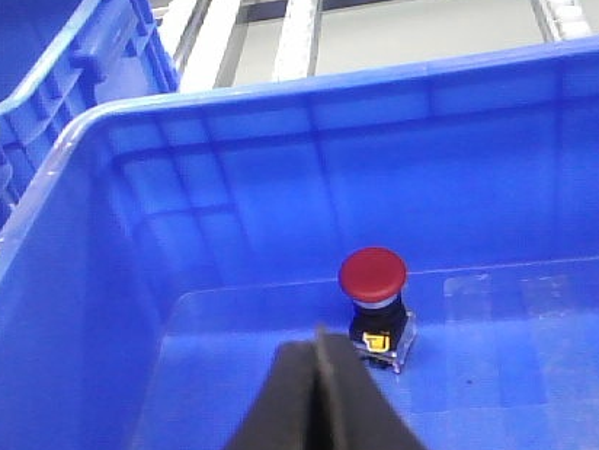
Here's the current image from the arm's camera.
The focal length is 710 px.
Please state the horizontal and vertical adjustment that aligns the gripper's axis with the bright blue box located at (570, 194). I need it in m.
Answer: The gripper should go 0.159 metres to the right and 0.083 metres down.
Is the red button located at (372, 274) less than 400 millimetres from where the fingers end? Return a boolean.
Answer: true
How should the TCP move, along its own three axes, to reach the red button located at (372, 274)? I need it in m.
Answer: In the end effector's frame, the offset from the fingertips to the red button located at (372, 274) is 0.035 metres to the right, 0.113 metres down and 0.267 metres forward.
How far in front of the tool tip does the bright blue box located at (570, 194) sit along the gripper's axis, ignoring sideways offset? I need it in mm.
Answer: Estimated 316 millimetres.
